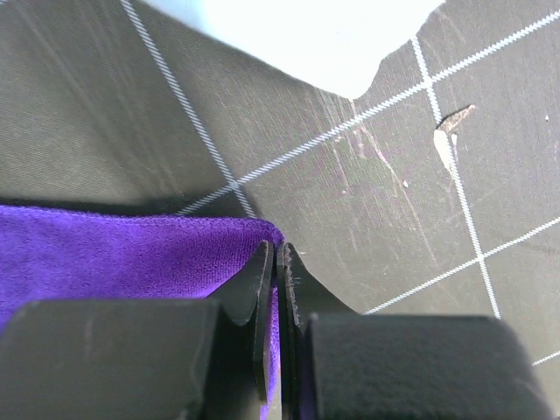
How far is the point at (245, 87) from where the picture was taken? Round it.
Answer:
Estimated at 15 cm.
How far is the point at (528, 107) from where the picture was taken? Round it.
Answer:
Estimated at 17 cm.
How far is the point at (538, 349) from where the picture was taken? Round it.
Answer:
Estimated at 24 cm.
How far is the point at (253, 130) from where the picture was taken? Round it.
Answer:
Estimated at 16 cm.
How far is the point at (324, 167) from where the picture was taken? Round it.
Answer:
Estimated at 17 cm.
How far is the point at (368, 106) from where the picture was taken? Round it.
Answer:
Estimated at 16 cm.
